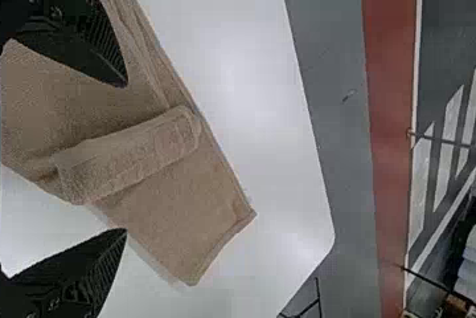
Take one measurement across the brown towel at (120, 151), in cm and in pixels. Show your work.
Real size ≈ 18.8 cm
Endpoints: (50, 192), (196, 108)
Size in the image = sqrt((196 - 50)^2 + (192 - 108)^2) = 168 px
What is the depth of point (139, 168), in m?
0.33
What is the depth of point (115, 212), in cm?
34.1
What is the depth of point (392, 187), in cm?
323.4
